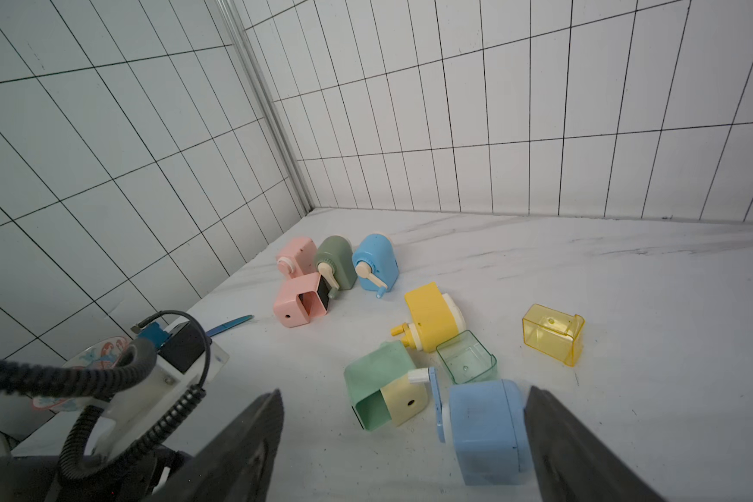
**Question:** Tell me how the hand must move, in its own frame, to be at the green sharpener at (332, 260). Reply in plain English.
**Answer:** The TCP reaches the green sharpener at (332, 260) after a tool-frame translation of 12.6 centimetres to the left, 16.5 centimetres down and 38.0 centimetres forward.

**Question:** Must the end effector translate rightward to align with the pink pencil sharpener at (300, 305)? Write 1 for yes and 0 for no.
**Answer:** 0

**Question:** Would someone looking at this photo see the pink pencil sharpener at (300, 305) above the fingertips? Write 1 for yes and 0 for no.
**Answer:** 1.

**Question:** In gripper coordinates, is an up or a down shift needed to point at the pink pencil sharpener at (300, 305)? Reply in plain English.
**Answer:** In gripper coordinates, the vertical direction toward the pink pencil sharpener at (300, 305) is down.

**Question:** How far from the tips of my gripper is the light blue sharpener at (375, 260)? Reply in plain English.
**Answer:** About 38.3 centimetres from the light blue sharpener at (375, 260).

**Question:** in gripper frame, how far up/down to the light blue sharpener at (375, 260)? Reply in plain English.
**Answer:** The up/down move of the end effector in its own frame that lines it up with the light blue sharpener at (375, 260) is 14.8 centimetres down.

